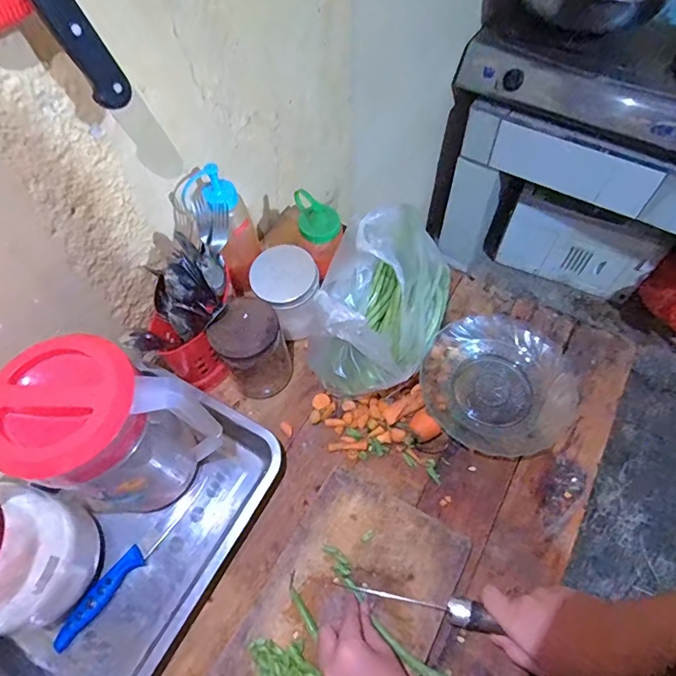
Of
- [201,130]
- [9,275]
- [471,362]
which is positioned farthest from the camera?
[471,362]

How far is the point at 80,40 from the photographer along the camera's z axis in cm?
33.8

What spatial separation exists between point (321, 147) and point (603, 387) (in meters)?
0.596

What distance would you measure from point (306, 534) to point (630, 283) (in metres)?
1.425

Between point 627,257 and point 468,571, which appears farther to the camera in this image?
point 627,257

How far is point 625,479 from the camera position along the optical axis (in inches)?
49.89

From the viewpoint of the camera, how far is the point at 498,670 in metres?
0.460

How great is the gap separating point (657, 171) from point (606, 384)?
2.425ft

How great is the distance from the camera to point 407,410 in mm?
589

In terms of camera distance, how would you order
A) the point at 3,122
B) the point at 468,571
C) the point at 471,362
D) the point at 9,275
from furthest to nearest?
the point at 471,362, the point at 468,571, the point at 9,275, the point at 3,122

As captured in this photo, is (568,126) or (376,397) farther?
(568,126)

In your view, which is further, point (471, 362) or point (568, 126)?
point (568, 126)

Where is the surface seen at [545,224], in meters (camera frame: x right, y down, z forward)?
(0.656, -0.358, 1.460)

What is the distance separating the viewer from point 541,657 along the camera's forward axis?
393 mm

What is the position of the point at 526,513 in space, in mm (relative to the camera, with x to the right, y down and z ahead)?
(219, 204, 536)

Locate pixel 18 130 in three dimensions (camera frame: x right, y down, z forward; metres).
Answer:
(-0.271, -0.176, 0.391)

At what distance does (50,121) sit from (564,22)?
3.492ft

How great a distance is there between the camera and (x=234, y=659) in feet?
1.535

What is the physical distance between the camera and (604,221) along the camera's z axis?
1.354m

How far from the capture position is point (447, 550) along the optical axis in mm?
508

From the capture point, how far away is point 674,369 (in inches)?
54.85

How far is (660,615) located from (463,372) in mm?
322

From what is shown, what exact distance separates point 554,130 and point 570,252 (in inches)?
19.44
